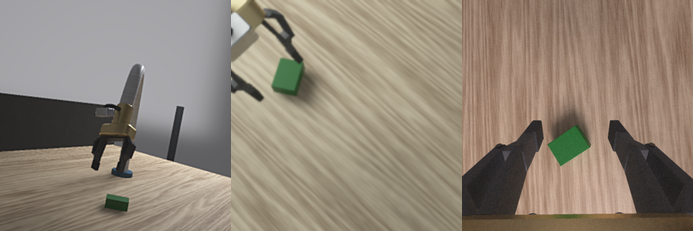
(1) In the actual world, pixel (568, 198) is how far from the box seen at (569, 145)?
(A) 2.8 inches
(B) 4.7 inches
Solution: B
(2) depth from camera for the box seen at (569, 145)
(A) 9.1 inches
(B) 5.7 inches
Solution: A
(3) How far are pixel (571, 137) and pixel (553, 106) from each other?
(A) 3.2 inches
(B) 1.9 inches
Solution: A
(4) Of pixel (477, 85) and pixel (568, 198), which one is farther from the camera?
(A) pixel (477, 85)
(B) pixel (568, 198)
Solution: A
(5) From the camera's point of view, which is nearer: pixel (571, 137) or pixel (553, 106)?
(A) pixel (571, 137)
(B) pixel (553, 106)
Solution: A
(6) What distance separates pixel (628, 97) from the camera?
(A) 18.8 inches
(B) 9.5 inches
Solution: B
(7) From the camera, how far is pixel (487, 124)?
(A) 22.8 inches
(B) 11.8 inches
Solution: B
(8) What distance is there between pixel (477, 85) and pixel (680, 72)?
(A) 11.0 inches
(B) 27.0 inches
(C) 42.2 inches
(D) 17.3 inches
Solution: D
